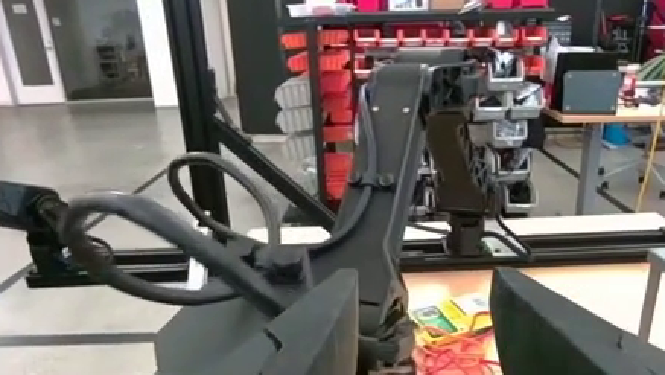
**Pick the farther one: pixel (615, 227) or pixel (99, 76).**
pixel (99, 76)

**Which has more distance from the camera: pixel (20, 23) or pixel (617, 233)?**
pixel (20, 23)

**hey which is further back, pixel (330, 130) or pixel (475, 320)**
pixel (330, 130)

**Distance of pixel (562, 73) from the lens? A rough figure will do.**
approximately 2.1 m

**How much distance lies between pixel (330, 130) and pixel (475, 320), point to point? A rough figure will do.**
approximately 2.2 m

